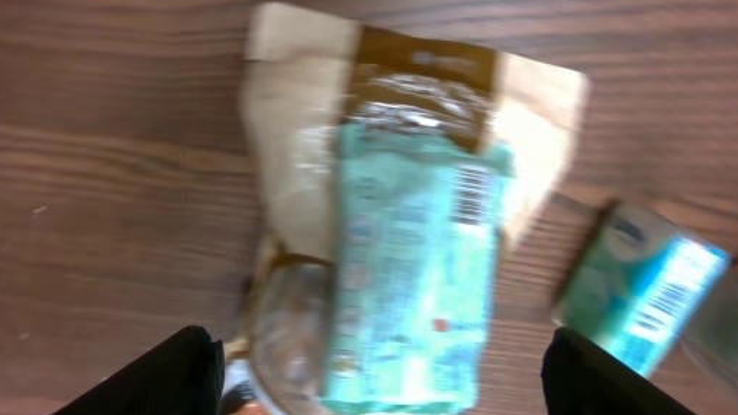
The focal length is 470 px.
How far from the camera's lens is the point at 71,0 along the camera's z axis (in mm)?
207

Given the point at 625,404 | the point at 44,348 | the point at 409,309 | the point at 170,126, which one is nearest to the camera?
the point at 625,404

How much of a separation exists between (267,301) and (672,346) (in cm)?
22.8

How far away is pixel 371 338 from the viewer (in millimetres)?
199

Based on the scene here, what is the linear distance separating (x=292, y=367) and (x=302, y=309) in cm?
3.3

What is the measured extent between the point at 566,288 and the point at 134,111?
23.9 cm

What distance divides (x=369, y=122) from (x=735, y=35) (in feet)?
0.578

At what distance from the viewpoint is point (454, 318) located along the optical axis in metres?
0.210

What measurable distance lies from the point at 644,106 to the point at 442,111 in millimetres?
101

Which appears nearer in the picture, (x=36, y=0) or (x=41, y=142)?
(x=36, y=0)

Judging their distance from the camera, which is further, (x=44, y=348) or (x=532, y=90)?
(x=44, y=348)

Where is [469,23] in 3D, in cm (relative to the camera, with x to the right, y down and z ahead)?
(4.6, -8.4, 21.1)

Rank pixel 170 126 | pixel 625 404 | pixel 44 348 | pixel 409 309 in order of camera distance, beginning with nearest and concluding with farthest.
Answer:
pixel 625 404 < pixel 409 309 < pixel 170 126 < pixel 44 348

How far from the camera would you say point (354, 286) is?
0.195 m

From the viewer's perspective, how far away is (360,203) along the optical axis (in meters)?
0.193

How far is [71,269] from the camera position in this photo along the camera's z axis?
9.88 inches

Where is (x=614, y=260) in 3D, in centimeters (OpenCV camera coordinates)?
(11.5, 2.5, 22.1)

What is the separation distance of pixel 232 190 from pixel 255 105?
51 millimetres

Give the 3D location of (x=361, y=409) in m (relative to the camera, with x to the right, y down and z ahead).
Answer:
(-0.003, 0.087, 0.206)

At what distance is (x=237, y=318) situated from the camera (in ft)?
0.857

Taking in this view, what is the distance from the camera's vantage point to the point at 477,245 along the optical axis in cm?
20.5

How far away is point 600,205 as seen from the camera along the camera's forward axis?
0.241 metres

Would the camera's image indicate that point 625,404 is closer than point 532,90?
Yes
